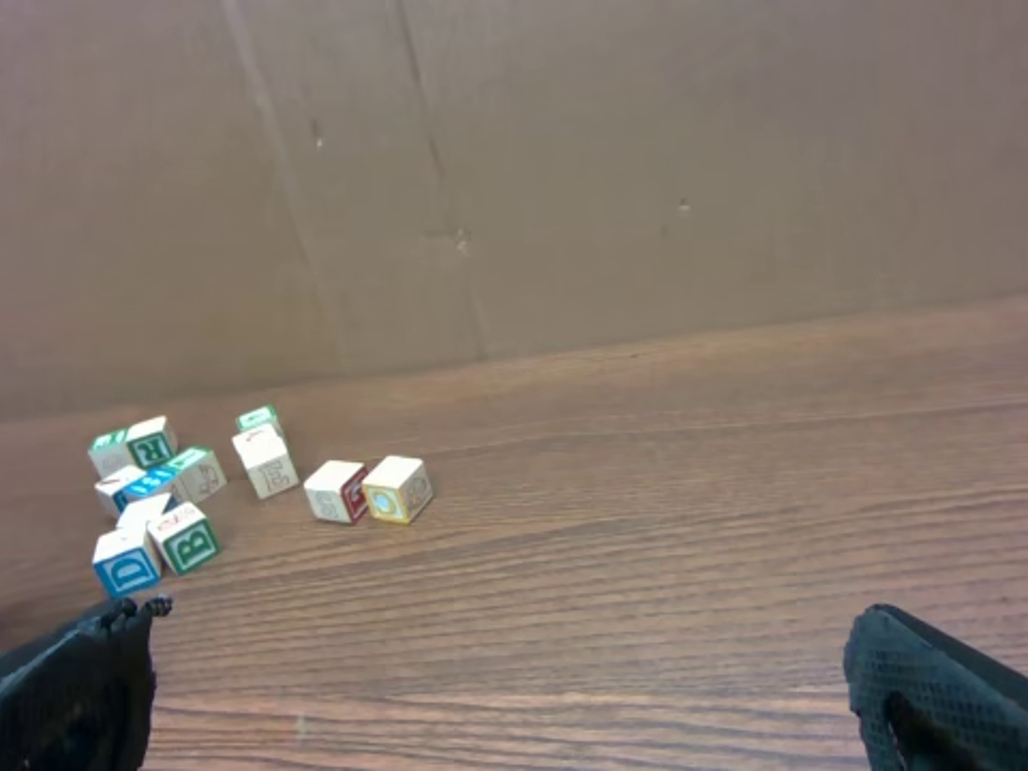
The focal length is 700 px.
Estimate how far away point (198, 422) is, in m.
0.667
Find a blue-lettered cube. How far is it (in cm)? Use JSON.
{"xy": [125, 549], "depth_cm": 42.9}
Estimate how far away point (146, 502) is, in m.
0.475
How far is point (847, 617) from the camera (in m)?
0.308
